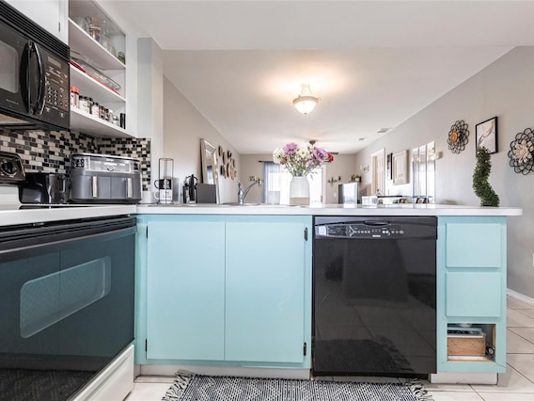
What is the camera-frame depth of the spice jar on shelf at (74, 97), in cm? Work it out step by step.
Edge pixels: (74, 86), (74, 107)
Real size parallel to the image plane: about 10.9 cm
Size in the image = 107 - 86 = 21 px
Focal length: about 290 px
Distance from the camera = focal length * real size / size in the image = 290 * 10.9 / 21 = 150.5 cm
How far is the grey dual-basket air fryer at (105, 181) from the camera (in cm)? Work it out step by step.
Edge pixels: (69, 178), (141, 178)
Real size parallel to the image plane: about 39.6 cm
Size in the image = 141 - 69 = 72 px
Distance from the camera = focal length * real size / size in the image = 290 * 39.6 / 72 = 159.5 cm
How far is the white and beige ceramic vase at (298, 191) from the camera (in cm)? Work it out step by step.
Edge pixels: (300, 176), (300, 206)
Real size parallel to the image plane: about 20.2 cm
Size in the image = 206 - 176 = 30 px
Distance from the camera = focal length * real size / size in the image = 290 * 20.2 / 30 = 195.3 cm
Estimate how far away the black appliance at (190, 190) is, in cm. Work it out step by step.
Edge pixels: (190, 174), (188, 203)
Real size parallel to the image plane: about 31.5 cm
Size in the image = sqrt((190 - 188)^2 + (203 - 174)^2) = 29 px
Distance from the camera = focal length * real size / size in the image = 290 * 31.5 / 29 = 315.0 cm
